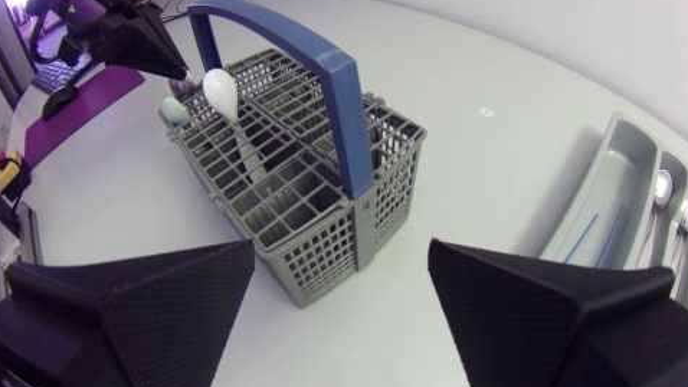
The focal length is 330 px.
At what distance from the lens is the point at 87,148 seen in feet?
1.487

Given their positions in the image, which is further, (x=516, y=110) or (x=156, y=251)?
(x=516, y=110)

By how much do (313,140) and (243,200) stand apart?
0.223 ft

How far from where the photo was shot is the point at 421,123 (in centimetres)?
41.9

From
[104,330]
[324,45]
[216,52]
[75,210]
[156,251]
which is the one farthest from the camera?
[75,210]

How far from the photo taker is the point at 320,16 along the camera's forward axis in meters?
0.672

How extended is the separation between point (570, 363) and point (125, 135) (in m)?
0.598

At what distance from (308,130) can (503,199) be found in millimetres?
230

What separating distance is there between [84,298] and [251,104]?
0.256 meters

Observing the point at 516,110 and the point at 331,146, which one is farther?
the point at 516,110

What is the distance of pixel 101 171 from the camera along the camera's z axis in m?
0.412

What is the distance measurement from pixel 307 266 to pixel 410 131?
4.99 inches

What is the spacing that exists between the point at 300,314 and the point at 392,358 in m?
0.090

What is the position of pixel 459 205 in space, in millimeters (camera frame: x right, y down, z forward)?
(124, 14, 335)

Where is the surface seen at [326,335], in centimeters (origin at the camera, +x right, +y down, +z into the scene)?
(-1.5, 12.4, 26.4)

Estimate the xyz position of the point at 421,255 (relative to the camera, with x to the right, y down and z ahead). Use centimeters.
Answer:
(7.3, 6.0, 30.4)

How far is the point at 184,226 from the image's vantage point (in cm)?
34.3

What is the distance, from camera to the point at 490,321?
7.0 centimetres

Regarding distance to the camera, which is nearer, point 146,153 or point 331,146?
point 331,146

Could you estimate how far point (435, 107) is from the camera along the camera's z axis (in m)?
0.437

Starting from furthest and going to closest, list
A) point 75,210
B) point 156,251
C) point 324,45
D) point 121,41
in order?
point 75,210
point 156,251
point 121,41
point 324,45

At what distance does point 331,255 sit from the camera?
0.241 meters

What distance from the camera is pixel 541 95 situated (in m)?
0.442
